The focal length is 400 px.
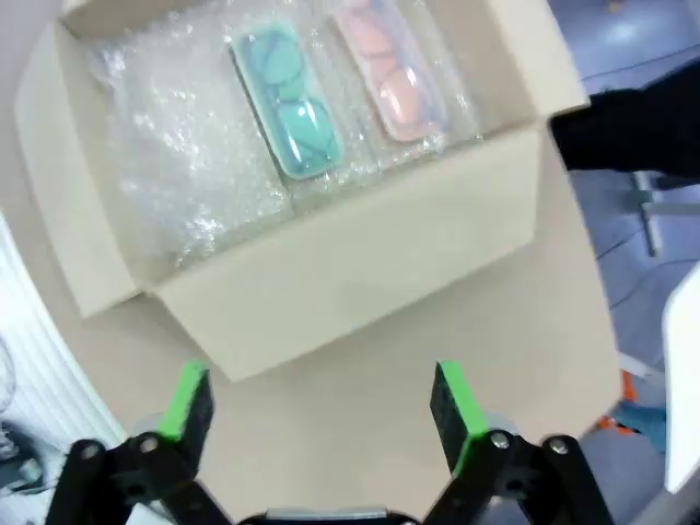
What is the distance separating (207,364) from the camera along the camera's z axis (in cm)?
37.6

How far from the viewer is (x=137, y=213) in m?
0.29

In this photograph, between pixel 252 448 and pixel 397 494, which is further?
pixel 397 494

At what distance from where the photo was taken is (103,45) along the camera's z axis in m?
0.28

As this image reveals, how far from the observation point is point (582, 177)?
142.8cm

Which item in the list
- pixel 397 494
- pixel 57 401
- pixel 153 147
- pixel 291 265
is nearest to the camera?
pixel 291 265

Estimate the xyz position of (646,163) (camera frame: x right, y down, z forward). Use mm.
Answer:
(735, -266, 760)

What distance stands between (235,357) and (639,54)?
7.641 feet

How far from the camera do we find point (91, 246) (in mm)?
263

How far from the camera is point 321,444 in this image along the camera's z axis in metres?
0.41

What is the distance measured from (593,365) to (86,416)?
2.152ft

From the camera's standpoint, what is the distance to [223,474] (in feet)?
1.29

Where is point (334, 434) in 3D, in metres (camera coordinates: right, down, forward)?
(-0.018, 0.181, 0.412)

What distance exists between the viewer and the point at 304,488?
414 mm

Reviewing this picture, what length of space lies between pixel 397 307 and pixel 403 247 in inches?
2.78

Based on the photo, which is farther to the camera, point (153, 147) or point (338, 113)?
point (338, 113)

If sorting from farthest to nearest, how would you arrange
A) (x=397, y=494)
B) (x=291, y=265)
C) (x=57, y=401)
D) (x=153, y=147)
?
1. (x=397, y=494)
2. (x=57, y=401)
3. (x=153, y=147)
4. (x=291, y=265)

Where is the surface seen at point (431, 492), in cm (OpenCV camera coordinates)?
(10.4, 28.7, 44.9)

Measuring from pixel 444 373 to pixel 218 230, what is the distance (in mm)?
273

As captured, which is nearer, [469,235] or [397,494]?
[469,235]

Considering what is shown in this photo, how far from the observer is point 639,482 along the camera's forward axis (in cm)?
184.4

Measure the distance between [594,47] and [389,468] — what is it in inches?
76.34

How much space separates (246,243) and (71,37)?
25.0 centimetres
